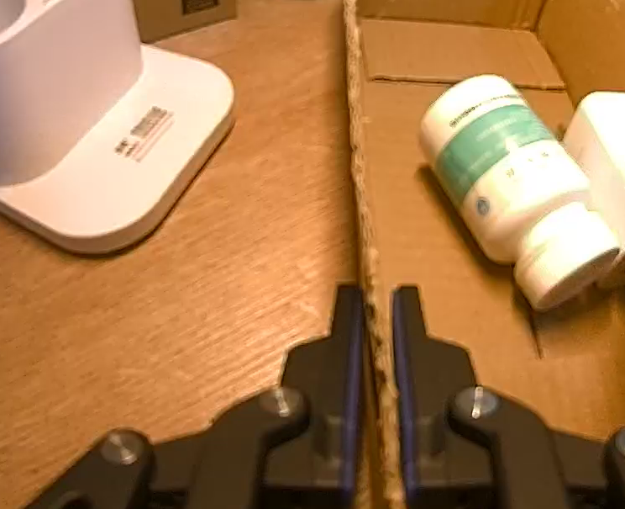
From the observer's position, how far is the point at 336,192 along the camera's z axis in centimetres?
19.3

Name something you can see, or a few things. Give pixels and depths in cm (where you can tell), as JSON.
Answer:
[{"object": "green label", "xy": [510, 177], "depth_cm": 14.8}, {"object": "open cardboard box", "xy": [363, 167]}]

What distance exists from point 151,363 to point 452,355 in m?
0.097

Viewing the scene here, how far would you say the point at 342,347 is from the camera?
0.102 metres

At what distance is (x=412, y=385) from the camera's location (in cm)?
8.9

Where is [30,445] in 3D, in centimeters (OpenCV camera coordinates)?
(-8.7, 6.1, 13.5)

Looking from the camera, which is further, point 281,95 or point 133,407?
point 281,95

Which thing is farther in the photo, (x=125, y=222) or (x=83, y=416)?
(x=125, y=222)

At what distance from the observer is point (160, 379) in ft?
0.495

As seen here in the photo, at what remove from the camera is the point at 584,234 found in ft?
0.456

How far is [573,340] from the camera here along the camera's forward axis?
6.17 inches

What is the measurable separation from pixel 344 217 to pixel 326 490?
124 mm

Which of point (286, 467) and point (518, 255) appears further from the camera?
point (518, 255)

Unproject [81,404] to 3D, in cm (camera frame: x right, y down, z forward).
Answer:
(-7.2, 4.8, 14.4)

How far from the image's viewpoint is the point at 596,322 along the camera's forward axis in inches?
6.28

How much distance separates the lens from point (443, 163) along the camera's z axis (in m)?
0.169

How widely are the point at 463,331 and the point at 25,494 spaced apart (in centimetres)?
14.8

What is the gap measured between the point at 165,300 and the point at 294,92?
0.370ft
